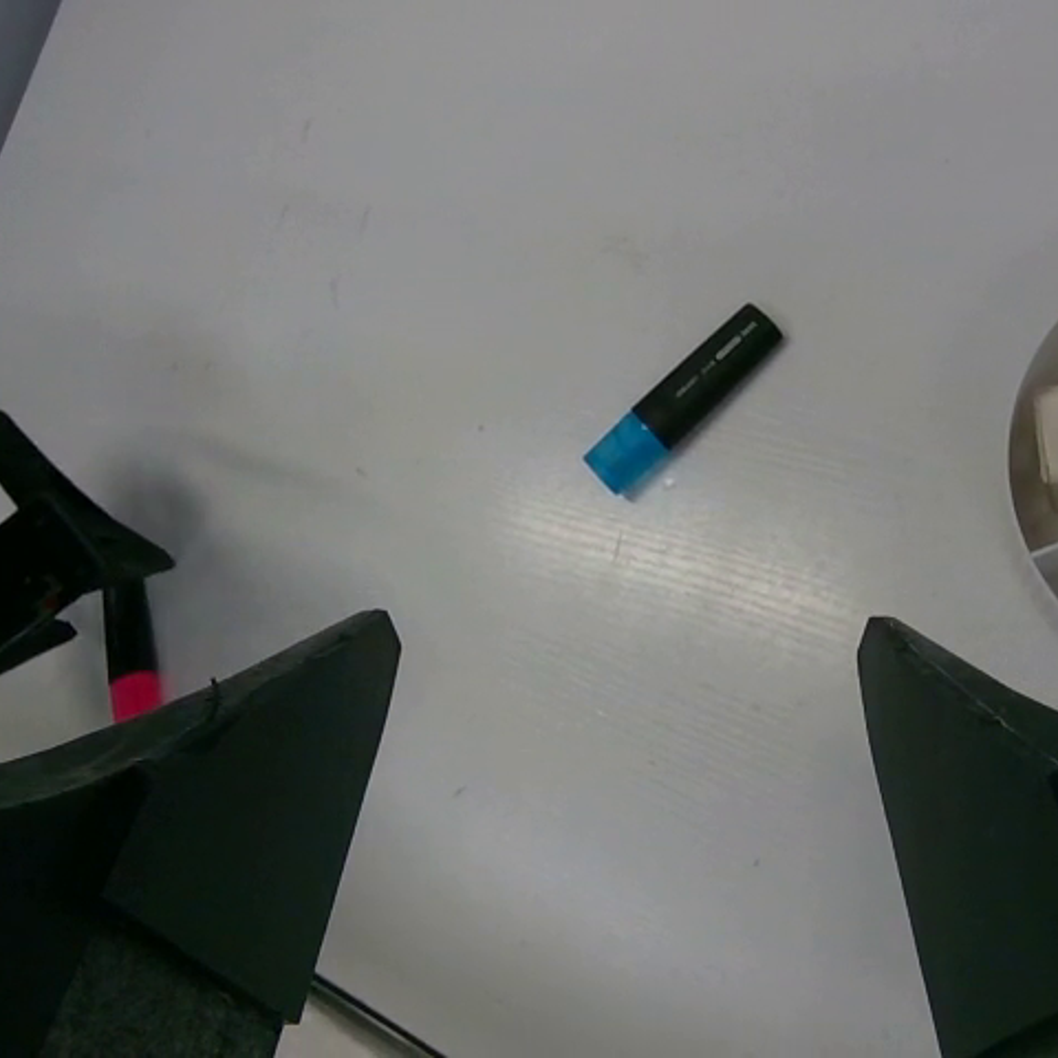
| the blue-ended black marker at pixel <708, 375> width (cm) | 2.4 |
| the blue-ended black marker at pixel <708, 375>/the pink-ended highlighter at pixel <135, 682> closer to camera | blue-ended black marker |
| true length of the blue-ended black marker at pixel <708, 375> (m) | 0.105 |
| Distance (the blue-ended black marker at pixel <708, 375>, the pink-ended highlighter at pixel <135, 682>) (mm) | 363 |
